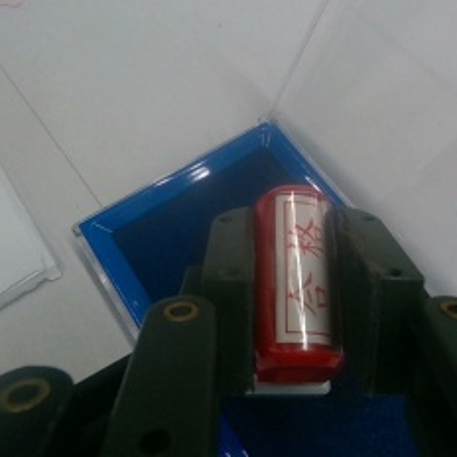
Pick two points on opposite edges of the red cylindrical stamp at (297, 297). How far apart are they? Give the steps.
Physical size ≈ 4.8 cm
Opposite edges: (296, 186), (299, 382)
Size in the image = √((299 − 296)² + (382 − 186)²) = 196 px
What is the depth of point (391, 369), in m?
0.078
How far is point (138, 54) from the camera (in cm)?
20.4
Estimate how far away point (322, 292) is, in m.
0.095
